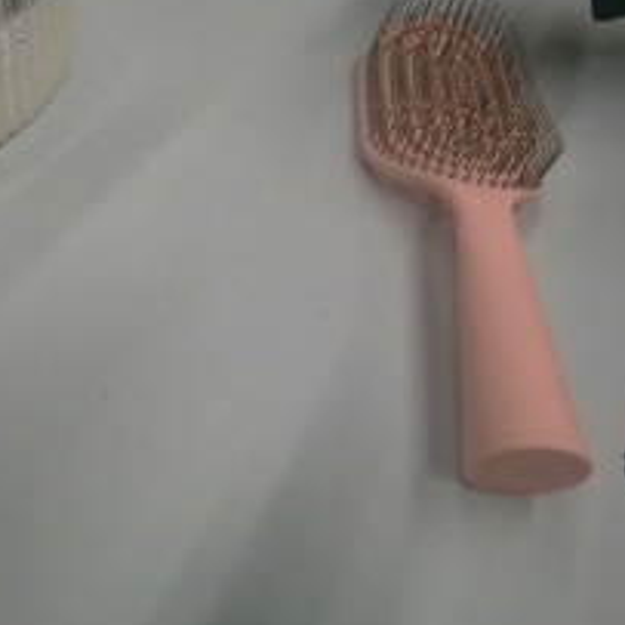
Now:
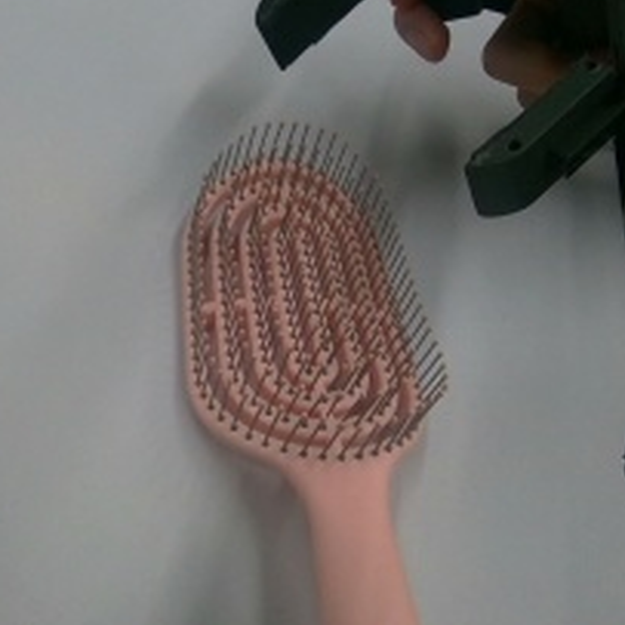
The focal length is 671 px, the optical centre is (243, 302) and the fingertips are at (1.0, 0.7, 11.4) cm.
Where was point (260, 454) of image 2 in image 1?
[419, 177]
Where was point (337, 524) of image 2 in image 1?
[475, 224]
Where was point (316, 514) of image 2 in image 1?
[458, 215]
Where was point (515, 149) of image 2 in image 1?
out of view
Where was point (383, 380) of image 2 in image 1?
[511, 162]
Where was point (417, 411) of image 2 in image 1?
[538, 178]
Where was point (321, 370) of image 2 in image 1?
[465, 145]
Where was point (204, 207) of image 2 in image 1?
[380, 42]
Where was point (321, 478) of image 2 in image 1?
[464, 191]
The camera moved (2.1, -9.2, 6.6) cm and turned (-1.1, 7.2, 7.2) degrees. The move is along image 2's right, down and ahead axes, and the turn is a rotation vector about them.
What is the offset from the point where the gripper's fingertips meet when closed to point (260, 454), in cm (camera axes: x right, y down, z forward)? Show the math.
Match in image 1: (419, 177)
Lens distortion: small
Without the rotation = (419, 177) rotated by (1.1, -7.2, -7.2) degrees = (315, 151)
Shift in y = 151 - 454 = -303 px
Pixels from centre = 151 - 302 = -151 px
Depth = (focal length × move down - pixels from centre × move ahead) / shift = (671 × (-9.2) - (-151) × 6.6) / (-303) = (-6173.2 - (-996.6)) / (-303) = -5176.6 / (-303) = 17.1 cm
Right of the camera = (x - centre x) × depth / focal length = (260 - 243) × 17.1 / 671 = 0.4 cm
Down from the camera = (y - centre y) × depth / focal length = (454 - 302) × 17.1 / 671 = 3.9 cm
Offset = (right, down, depth) - fingertips = (0.4, 3.9, 17.1) - (1.0, 0.7, 11.4) = (-0.6, 3.2, 5.7) cm
Is that point where the fingertips would close? no
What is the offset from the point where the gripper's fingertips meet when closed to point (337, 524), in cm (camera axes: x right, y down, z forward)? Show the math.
Match in image 1: (475, 224)
Lens distortion: small
Without the rotation = (475, 224) rotated by (1.1, -7.2, -7.2) degrees = (373, 191)
Shift in y = 191 - 524 = -333 px
Pixels from centre = 191 - 302 = -111 px
Depth = (focal length × move down - pixels from centre × move ahead) / shift = (671 × (-9.2) - (-111) × 6.6) / (-333) = (-6173.2 - (-732.6)) / (-333) = -5440.6 / (-333) = 16.3 cm
Right of the camera = (x - centre x) × depth / focal length = (337 - 243) × 16.3 / 671 = 2.3 cm
Down from the camera = (y - centre y) × depth / focal length = (524 - 302) × 16.3 / 671 = 5.4 cm
Offset = (right, down, depth) - fingertips = (2.3, 5.4, 16.3) - (1.0, 0.7, 11.4) = (1.3, 4.7, 4.9) cm
Is that point where the fingertips would close? no
